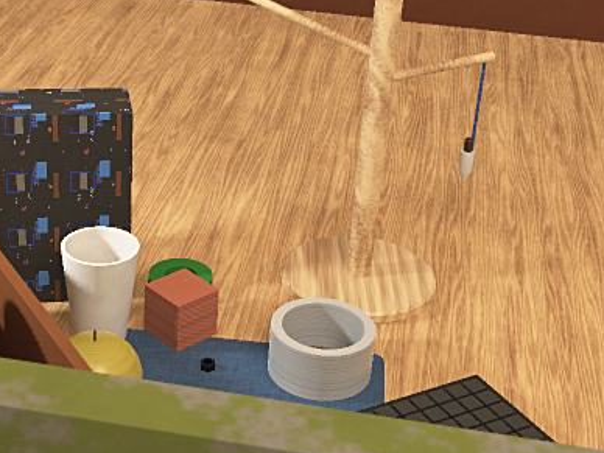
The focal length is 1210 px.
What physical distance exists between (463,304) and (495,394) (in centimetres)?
17.4

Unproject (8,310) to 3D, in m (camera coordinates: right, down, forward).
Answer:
(-0.246, 0.071, 1.004)

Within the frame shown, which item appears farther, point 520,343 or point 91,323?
point 520,343

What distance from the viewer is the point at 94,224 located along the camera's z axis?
1.153 m

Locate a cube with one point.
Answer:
(181, 309)

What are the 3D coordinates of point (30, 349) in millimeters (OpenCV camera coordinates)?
(-220, 100, 973)

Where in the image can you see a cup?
[100,284]

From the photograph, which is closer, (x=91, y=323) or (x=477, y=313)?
(x=91, y=323)

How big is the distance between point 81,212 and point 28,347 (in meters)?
0.203

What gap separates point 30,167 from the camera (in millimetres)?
1110

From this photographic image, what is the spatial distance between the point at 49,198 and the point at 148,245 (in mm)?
191

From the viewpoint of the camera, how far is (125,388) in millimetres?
320

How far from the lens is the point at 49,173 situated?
3.666 ft

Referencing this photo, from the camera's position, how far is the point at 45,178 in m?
1.119

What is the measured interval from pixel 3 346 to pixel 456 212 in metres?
0.598

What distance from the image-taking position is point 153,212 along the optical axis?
1.366 m

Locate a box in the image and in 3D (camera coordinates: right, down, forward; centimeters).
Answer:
[52,173], at (-23.4, -4.9, 111.8)

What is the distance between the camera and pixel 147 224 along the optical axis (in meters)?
1.339

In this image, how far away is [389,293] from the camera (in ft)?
4.019
